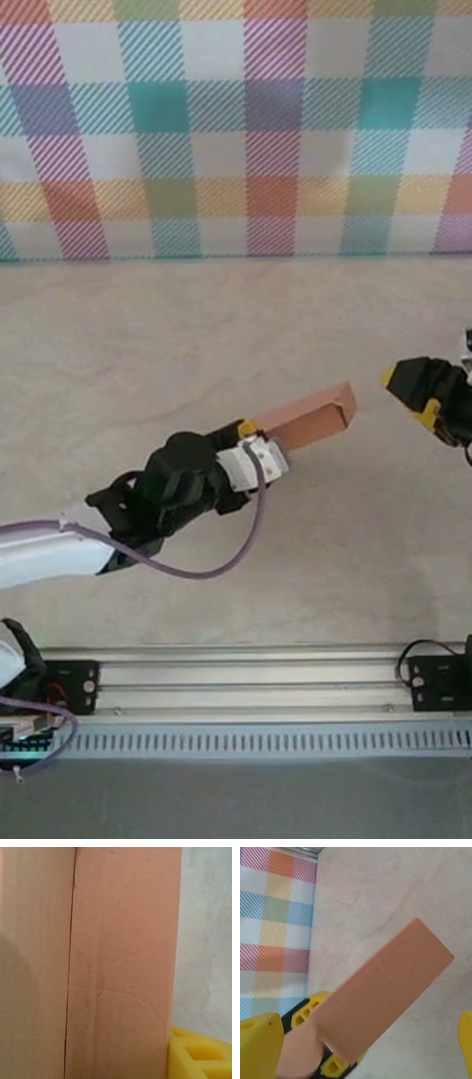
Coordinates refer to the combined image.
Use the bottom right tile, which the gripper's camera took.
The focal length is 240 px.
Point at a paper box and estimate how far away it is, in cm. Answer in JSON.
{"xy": [387, 988], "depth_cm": 15.8}
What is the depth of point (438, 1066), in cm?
33.7
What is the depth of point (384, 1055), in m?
0.439
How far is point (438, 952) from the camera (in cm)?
16.9
